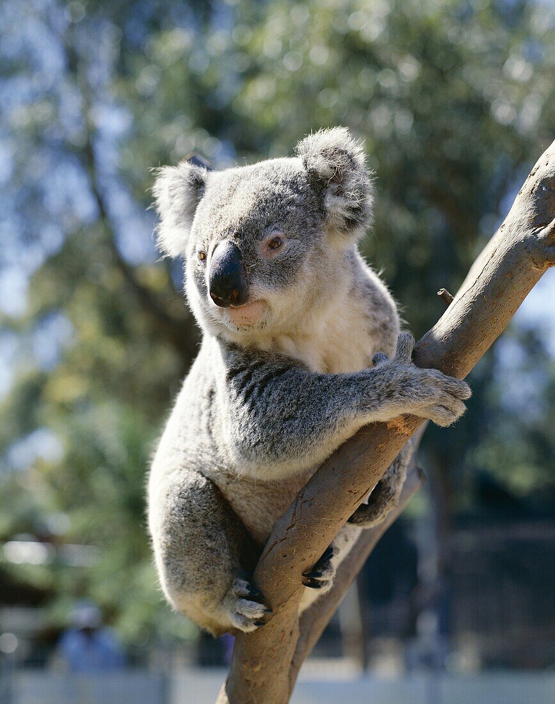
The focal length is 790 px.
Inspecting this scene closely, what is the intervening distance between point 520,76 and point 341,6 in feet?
6.39

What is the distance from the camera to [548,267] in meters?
2.10

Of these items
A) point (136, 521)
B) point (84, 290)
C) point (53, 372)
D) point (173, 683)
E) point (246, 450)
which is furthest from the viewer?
point (53, 372)

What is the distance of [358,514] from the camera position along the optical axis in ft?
8.78

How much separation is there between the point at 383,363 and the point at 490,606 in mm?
9587

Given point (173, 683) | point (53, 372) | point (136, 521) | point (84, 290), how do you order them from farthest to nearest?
point (53, 372) → point (84, 290) → point (136, 521) → point (173, 683)

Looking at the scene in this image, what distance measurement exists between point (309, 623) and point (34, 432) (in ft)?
75.9

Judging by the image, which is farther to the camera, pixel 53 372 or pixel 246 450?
pixel 53 372

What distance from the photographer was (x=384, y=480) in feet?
8.89

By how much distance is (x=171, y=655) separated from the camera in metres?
8.62

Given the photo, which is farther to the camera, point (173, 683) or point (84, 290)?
point (84, 290)

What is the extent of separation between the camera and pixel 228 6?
1243 centimetres

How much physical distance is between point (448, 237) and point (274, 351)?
7.42m

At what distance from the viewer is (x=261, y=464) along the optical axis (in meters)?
2.47

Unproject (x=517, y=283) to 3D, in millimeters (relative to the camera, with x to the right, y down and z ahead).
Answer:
(643, -183, 2109)

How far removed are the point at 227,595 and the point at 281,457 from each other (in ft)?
1.87

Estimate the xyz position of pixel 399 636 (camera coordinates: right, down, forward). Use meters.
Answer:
(1.74, 4.06, 11.24)

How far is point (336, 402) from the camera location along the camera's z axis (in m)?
2.30

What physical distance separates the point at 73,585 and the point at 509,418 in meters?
7.96

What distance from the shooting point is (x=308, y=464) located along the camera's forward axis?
7.88ft

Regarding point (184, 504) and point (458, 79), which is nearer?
point (184, 504)

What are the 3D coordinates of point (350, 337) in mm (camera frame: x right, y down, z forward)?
(262, -52, 2828)

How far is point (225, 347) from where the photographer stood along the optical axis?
2695 millimetres
